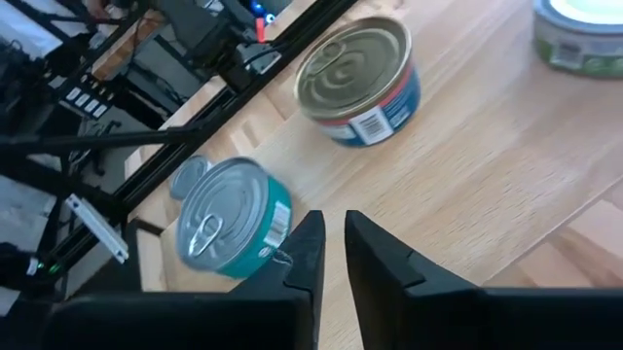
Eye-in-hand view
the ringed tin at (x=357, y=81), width 8.3 cm wide.
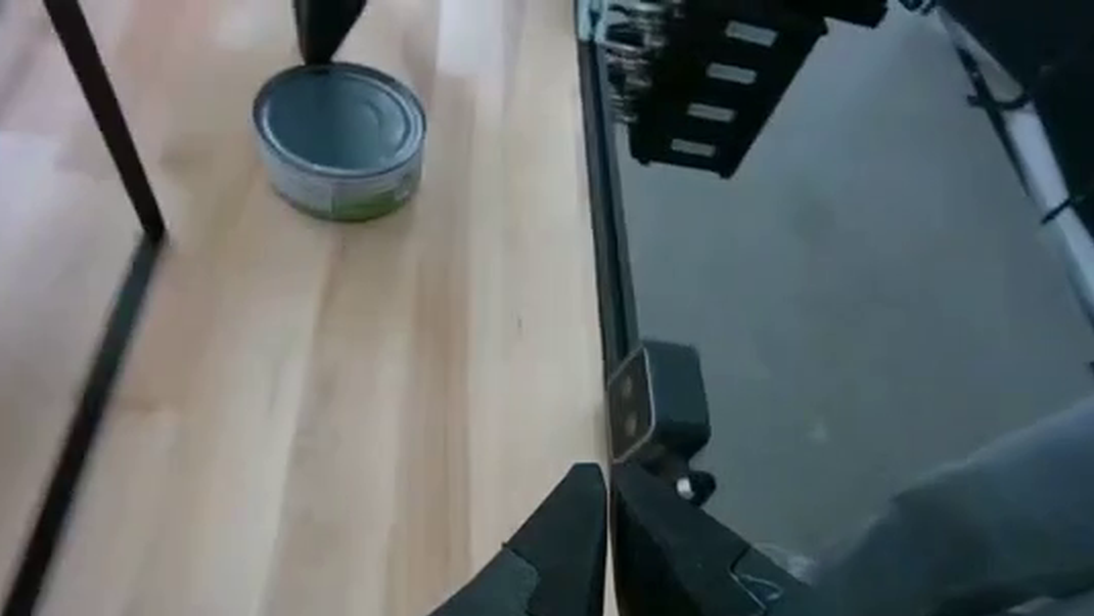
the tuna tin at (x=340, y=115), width 7.7 cm wide.
